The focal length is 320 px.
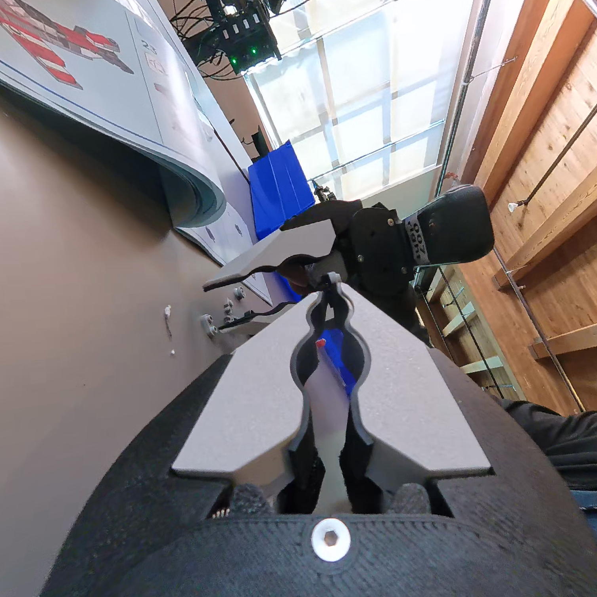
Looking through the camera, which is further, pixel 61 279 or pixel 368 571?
pixel 61 279

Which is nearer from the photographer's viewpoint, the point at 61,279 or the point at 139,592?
the point at 139,592

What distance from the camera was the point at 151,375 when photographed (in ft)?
0.491

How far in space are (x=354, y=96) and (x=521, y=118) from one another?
1.758m

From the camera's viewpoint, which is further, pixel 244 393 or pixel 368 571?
pixel 244 393

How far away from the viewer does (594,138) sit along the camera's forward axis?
2.775 metres

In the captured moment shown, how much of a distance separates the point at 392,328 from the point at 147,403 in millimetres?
107

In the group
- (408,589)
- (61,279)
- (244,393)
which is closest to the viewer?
(408,589)

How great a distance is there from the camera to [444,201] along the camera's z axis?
19.1cm

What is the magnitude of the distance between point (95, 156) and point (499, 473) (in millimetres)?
222

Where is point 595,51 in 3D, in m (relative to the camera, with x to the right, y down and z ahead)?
(2.425, -1.986, 2.548)

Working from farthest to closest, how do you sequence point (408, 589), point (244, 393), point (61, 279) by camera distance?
point (61, 279) > point (244, 393) > point (408, 589)

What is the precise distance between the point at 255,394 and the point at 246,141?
3580 millimetres

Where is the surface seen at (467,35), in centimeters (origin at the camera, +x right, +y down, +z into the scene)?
(159.4, -241.9, 305.2)

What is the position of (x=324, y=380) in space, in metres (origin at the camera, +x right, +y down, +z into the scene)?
(0.049, 0.150, 0.555)

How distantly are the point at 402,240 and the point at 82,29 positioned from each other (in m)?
0.230

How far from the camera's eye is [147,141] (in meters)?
0.183

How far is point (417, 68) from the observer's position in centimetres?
328.7

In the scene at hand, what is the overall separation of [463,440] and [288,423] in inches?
1.54

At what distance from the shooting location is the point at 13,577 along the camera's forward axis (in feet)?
0.246

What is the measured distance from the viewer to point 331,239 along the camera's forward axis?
242 mm

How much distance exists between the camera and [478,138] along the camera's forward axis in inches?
161.52

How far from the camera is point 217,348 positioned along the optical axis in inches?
8.70
